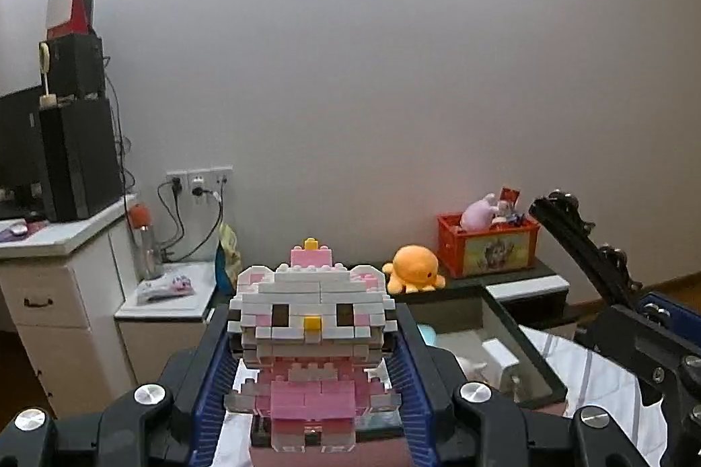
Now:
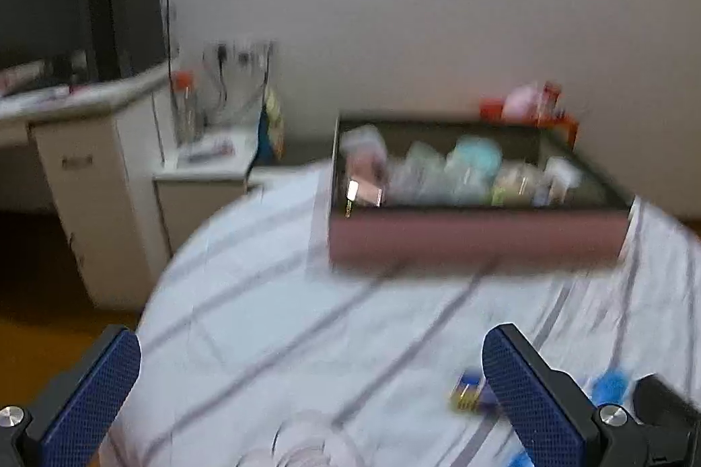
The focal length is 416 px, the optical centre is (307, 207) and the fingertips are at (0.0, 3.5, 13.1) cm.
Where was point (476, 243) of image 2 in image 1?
[396, 460]
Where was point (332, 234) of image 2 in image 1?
[254, 460]
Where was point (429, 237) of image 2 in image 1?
[348, 461]
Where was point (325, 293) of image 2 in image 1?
out of view
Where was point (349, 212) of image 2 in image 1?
[265, 446]
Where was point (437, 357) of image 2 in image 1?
out of view
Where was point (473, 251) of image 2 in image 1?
out of view
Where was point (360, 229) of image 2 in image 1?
[280, 457]
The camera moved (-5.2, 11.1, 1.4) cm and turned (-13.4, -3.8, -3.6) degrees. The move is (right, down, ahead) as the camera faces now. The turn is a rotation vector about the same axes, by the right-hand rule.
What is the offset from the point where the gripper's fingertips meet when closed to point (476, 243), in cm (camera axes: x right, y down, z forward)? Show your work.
In image 1: (396, 460)
Lens distortion: too large to triangulate
Depth ≈ 31.3 cm
Right of the camera ≈ 13.6 cm
Down from the camera ≈ 2.8 cm
Offset = (right, down, depth) − fingertips = (13.6, 2.8, 31.3) − (0.0, 3.5, 13.1) = (13.6, -0.7, 18.2) cm
Between the fingers? no
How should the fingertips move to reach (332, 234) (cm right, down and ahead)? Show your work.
In image 1: (254, 460)
Lens distortion: too large to triangulate
Depth ≈ 32.0 cm
Right of the camera = (x − centre x) × depth ÷ focal length = (332 − 307) × 32.0 ÷ 416 = 1.9 cm
Down from the camera = (y − centre y) × depth ÷ focal length = (234 − 207) × 32.0 ÷ 416 = 2.1 cm
Offset = (right, down, depth) − fingertips = (1.9, 2.1, 32.0) − (0.0, 3.5, 13.1) = (1.9, -1.4, 18.9) cm
Between the fingers? no
